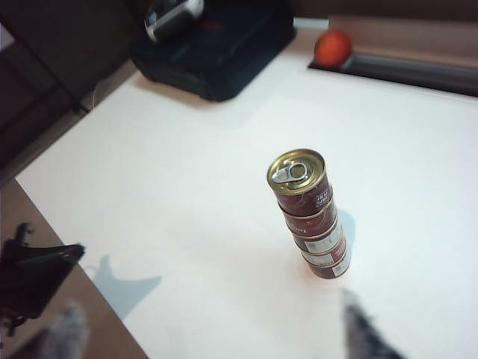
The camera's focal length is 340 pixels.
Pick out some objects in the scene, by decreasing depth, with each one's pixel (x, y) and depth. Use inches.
1. red ball: [333, 48]; 25.9 in
2. small tin can: [337, 270]; 15.9 in
3. small tin can: [335, 255]; 14.9 in
4. small tin can: [323, 243]; 14.0 in
5. small tin can: [316, 224]; 13.0 in
6. small tin can: [298, 179]; 12.0 in

